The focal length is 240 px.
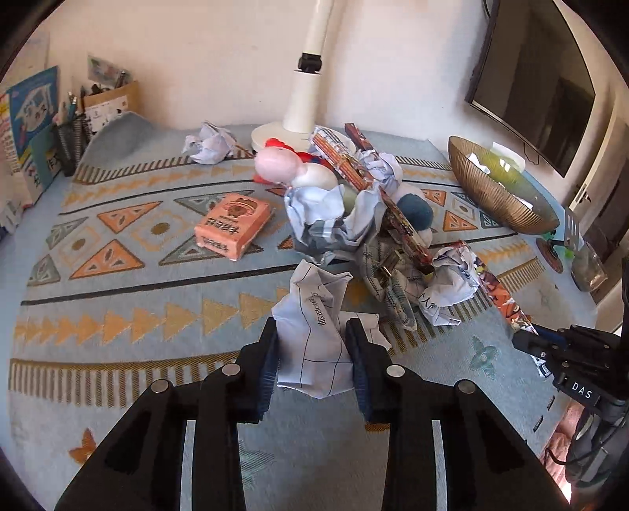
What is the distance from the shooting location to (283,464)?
3.78 inches

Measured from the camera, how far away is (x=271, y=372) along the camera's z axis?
0.086m

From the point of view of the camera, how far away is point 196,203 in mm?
216

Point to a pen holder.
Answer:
(73, 138)

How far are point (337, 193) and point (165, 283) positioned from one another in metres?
0.139

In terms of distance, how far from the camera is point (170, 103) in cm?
28.7

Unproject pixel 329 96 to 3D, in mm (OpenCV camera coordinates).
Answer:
(33, -303, 366)

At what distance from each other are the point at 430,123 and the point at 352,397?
579 mm

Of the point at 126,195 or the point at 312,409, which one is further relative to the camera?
the point at 126,195

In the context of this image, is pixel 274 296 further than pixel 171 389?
Yes

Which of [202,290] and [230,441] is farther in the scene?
[202,290]

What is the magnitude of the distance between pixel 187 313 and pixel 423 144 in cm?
56.4

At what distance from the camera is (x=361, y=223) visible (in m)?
0.162

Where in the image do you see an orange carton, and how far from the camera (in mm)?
(234, 224), 177 mm

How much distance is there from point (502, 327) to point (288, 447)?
0.721ft

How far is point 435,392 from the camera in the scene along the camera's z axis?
0.214 ft

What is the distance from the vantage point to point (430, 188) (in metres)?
0.331

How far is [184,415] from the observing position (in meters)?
0.060

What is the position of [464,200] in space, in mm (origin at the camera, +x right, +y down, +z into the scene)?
(256, -105, 338)
